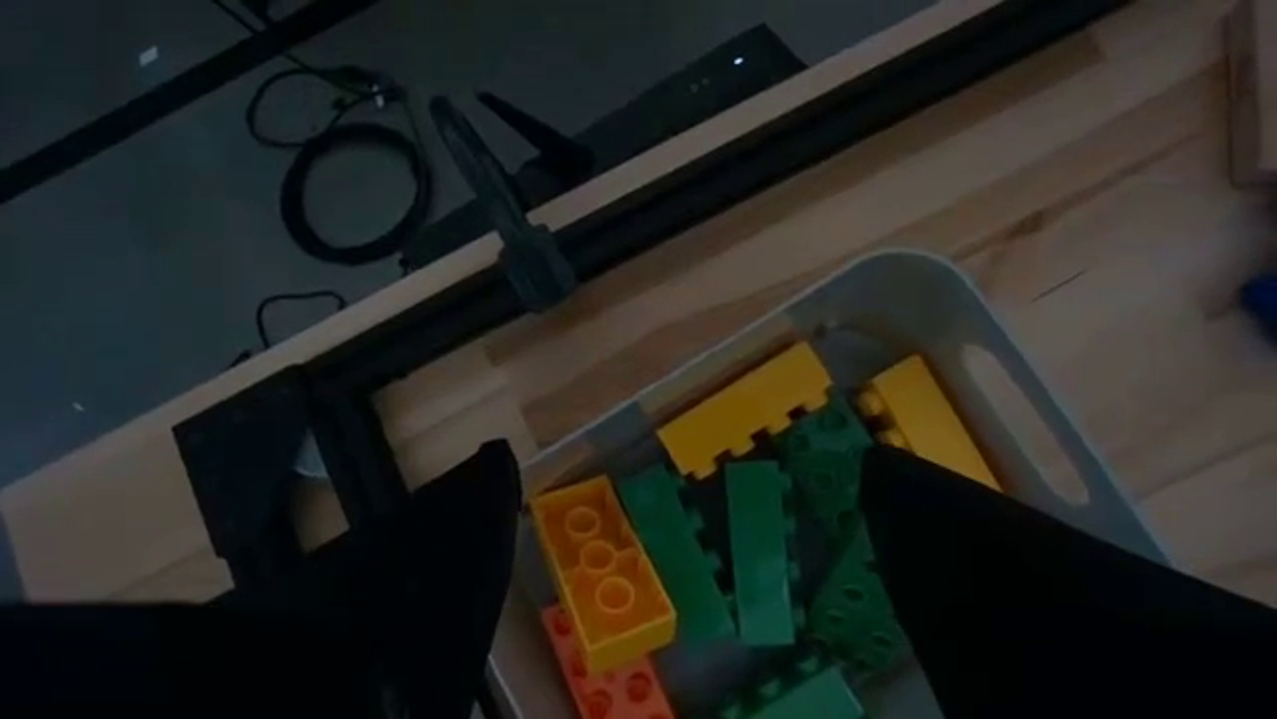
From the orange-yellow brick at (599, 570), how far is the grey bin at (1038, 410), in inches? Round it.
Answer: Roughly 6 inches.
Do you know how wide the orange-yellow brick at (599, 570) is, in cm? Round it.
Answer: Roughly 3 centimetres.
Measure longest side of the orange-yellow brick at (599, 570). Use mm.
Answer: Roughly 65 millimetres.
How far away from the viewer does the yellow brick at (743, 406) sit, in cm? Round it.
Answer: Roughly 23 centimetres.
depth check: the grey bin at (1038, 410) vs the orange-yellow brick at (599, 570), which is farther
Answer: The orange-yellow brick.
